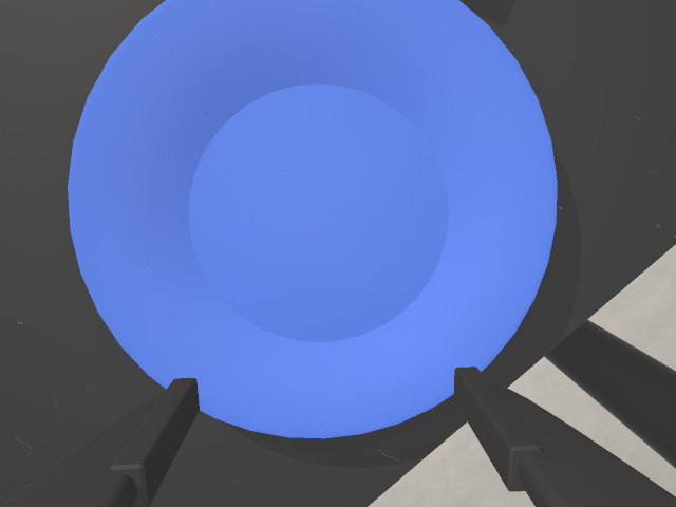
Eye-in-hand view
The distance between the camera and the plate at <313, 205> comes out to 21 centimeters.
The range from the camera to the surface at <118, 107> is 19 centimeters.
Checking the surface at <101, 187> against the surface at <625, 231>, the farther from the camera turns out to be the surface at <625, 231>.
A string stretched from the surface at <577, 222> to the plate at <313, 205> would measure 15 centimeters.
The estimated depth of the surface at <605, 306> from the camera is 96 centimeters.
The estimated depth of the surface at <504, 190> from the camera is 21 centimeters.
